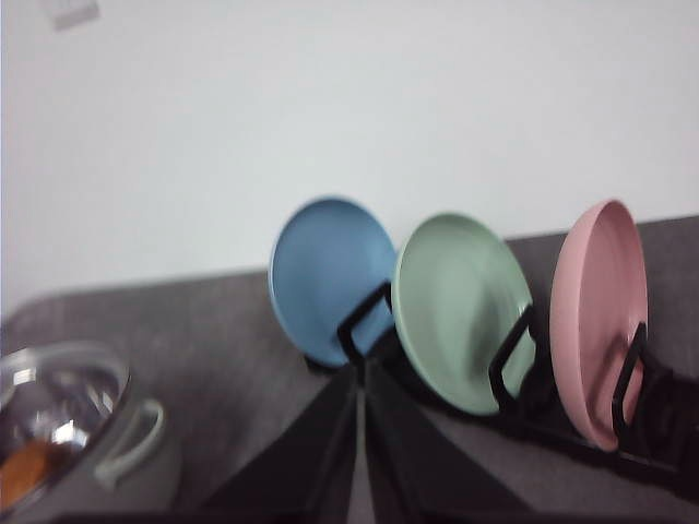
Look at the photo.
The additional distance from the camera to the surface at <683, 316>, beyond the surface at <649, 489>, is 154 mm.
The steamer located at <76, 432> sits 522 mm from the camera.
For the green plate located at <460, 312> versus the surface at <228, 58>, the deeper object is the surface at <228, 58>.
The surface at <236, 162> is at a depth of 821 mm.
